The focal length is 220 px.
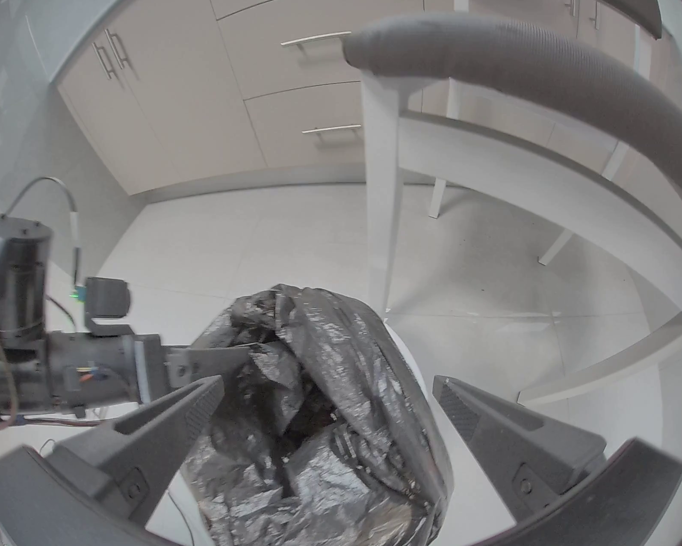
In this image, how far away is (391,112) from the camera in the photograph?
0.12 metres

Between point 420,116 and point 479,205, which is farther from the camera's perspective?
point 479,205

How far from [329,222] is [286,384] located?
0.50 meters

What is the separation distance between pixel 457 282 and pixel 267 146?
24.72 inches

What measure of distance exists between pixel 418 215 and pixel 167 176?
36.40 inches

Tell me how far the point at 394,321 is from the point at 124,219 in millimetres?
1230

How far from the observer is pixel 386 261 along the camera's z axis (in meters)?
0.24

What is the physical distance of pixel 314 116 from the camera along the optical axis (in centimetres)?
49.4

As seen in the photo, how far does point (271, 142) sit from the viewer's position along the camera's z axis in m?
0.56

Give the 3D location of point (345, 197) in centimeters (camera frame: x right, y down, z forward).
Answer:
(1.5, -24.0, 68.6)

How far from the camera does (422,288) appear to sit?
1.578 ft

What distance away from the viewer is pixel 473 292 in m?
0.46

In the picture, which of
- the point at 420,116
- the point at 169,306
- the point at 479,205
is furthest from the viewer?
the point at 479,205

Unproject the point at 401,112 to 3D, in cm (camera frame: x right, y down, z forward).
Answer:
(4.1, -10.2, 12.2)

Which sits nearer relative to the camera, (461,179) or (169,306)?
(461,179)

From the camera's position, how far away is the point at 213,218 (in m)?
0.71

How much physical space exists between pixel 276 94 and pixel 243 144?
19.4cm

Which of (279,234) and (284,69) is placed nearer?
(284,69)

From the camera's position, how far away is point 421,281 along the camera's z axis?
0.49 meters

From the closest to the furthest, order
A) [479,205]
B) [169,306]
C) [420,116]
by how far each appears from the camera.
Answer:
[420,116], [169,306], [479,205]

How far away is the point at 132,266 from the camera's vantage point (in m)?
0.63

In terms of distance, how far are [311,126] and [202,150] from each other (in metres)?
0.38

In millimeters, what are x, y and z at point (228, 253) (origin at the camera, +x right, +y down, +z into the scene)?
(-333, -59, 603)
